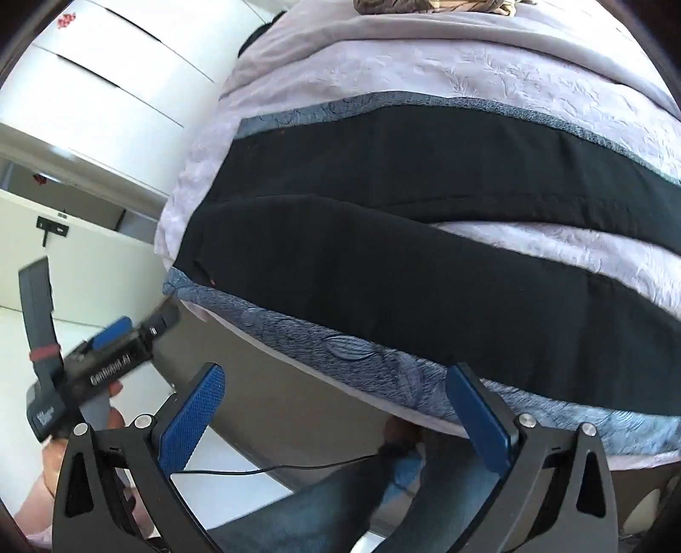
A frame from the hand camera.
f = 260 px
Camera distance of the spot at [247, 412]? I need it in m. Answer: ~0.862 metres
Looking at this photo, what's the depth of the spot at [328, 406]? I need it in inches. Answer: ~30.6 inches
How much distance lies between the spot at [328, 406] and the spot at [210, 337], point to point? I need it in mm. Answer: ~593 millimetres
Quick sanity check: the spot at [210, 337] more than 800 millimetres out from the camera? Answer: Yes
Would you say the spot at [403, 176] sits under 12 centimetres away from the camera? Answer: No
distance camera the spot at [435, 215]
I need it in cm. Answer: ~21.4 centimetres
